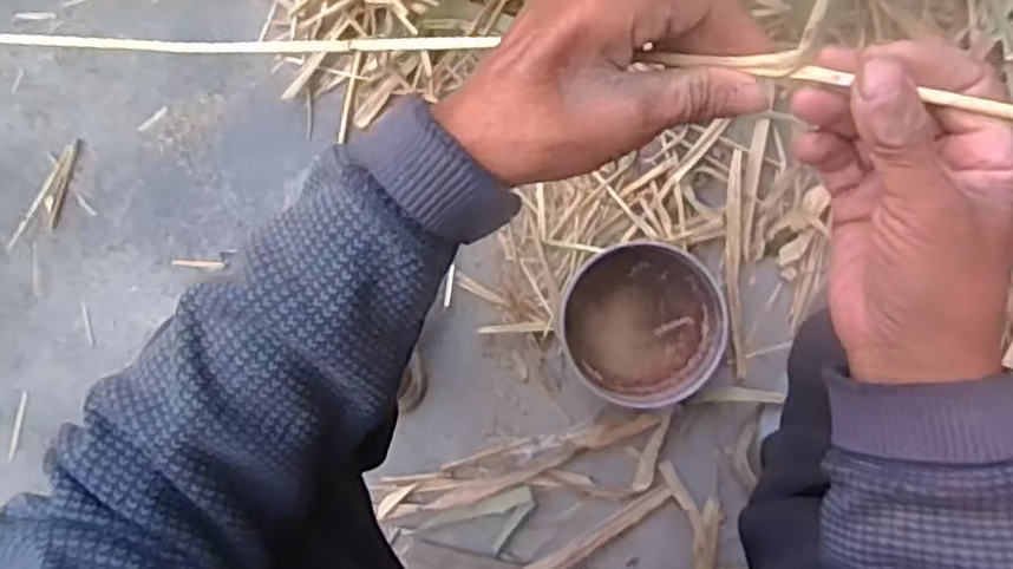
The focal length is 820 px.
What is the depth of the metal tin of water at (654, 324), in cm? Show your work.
Opposite edges: (557, 324), (728, 324)
Real size ≈ 17.2 cm
Size in the image = 728 − 557 = 171 px
Depth = focal length × real size ÷ size in the image = 820 × 17.2 ÷ 171 = 82.5 cm
